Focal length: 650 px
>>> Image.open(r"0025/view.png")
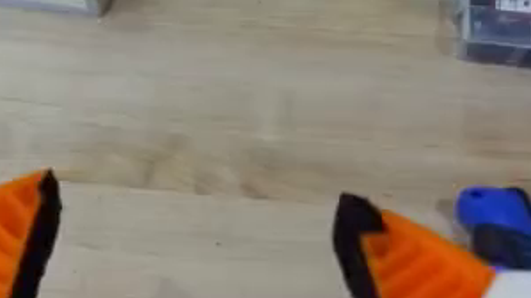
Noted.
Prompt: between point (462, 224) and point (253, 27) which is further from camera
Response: Point (253, 27).

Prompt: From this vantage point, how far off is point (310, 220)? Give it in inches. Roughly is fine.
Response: 17 inches.

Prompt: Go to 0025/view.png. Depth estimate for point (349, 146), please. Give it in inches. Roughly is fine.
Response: 18 inches.

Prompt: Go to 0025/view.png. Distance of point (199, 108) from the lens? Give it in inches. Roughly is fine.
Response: 19 inches.

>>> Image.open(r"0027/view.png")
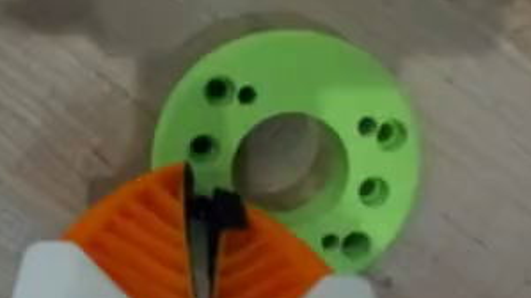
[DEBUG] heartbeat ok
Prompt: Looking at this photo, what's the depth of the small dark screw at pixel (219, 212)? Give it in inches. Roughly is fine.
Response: 7 inches.

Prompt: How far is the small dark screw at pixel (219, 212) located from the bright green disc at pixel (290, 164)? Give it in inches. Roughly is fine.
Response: 2 inches.

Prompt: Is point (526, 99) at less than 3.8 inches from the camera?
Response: No.

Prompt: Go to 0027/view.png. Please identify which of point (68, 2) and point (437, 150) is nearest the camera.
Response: Point (68, 2).

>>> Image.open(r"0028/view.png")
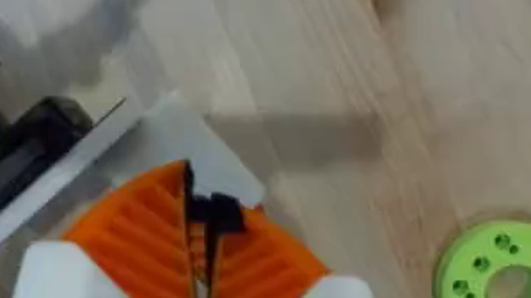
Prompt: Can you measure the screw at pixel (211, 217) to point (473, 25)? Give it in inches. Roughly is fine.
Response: 12 inches.

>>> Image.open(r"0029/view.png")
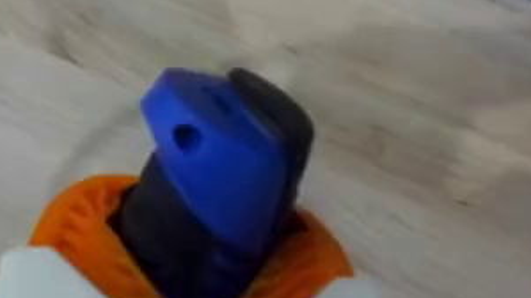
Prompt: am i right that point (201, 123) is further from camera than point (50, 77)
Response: No.

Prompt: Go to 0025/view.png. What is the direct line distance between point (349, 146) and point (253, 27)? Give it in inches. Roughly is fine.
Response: 5 inches.

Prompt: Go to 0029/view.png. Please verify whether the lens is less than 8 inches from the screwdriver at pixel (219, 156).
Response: Yes.

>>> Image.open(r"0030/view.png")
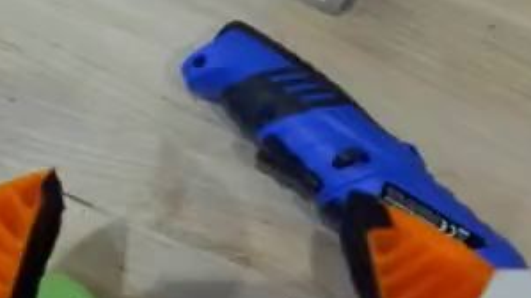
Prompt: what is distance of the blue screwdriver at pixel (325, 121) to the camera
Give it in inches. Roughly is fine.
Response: 12 inches.

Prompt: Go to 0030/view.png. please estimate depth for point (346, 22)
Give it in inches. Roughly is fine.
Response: 14 inches.

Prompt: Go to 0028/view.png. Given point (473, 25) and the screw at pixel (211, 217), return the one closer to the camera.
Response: The screw at pixel (211, 217).

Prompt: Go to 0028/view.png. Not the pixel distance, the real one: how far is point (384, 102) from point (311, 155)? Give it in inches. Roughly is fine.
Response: 2 inches.

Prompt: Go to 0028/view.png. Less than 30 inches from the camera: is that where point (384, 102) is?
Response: Yes.

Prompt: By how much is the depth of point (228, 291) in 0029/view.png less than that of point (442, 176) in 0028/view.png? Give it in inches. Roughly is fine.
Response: 10 inches.

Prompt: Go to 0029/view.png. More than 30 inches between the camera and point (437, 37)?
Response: No.

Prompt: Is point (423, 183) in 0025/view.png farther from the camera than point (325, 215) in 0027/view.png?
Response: Yes.

